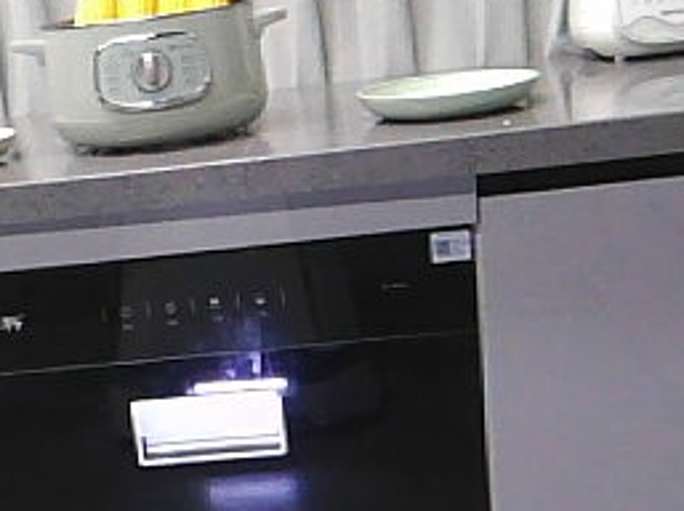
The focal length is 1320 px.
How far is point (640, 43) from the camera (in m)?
1.631
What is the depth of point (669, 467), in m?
1.388
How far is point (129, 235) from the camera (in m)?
1.335
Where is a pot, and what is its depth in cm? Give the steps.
Pixel: (171, 78)
Edges: (147, 17), (163, 141)
Size in pixels = √((163 − 147)² + (141 − 17)²) = 125 px
Physical size ≈ 12.3 cm
Depth = focal length × physical size / size in pixels = 1320 × 12.3 / 125 = 129.9 cm
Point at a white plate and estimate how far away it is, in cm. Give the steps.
Pixel: (443, 94)
Edges: (366, 104), (533, 85)
Size in pixels = √((533 − 366)² + (104 − 85)²) = 168 px
Physical size ≈ 17.2 cm
Depth = focal length × physical size / size in pixels = 1320 × 17.2 / 168 = 135.1 cm
